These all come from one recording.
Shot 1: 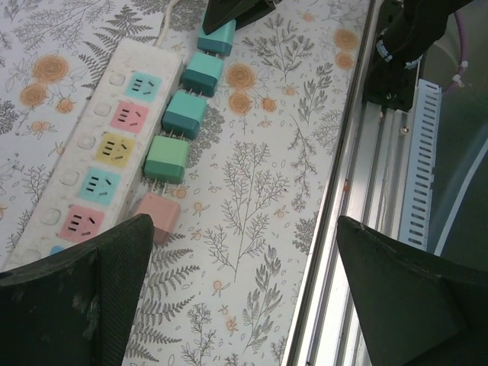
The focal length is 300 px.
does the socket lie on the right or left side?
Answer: Left.
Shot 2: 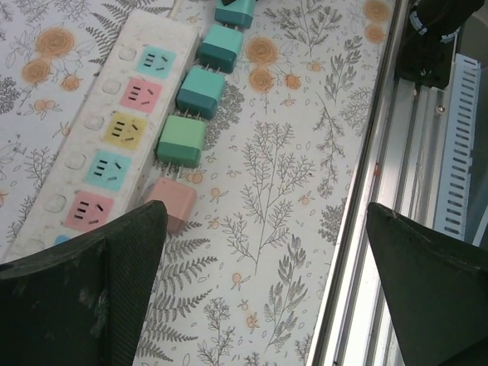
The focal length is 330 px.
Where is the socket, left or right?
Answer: Left.
